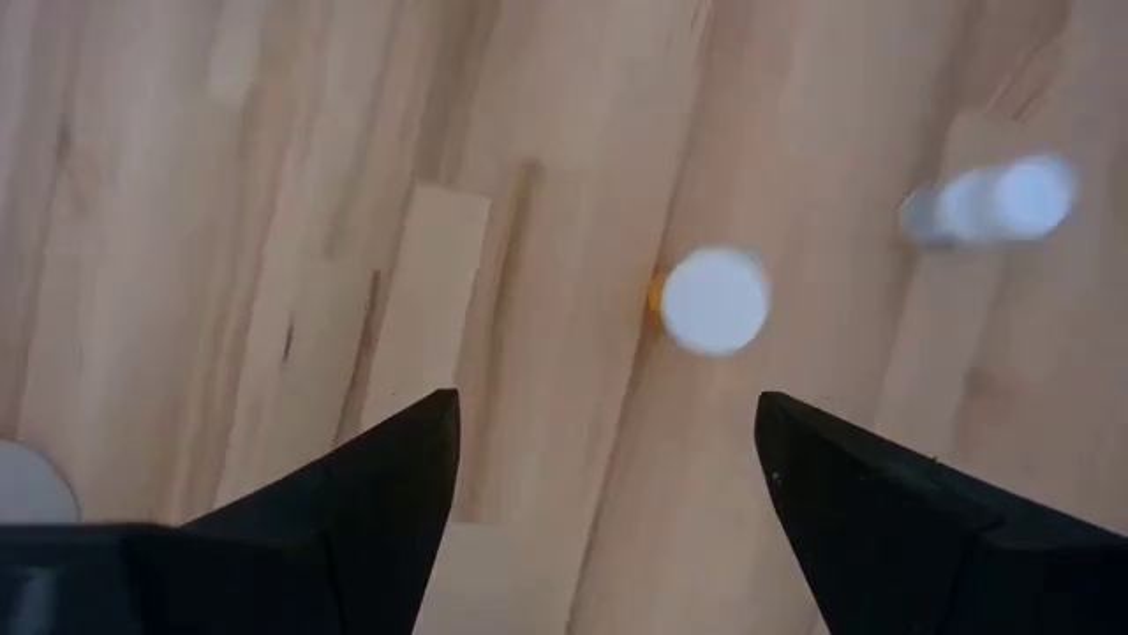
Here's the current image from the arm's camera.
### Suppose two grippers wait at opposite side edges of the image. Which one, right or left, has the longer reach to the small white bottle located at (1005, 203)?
Left.

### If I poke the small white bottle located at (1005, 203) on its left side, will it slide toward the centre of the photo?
No.

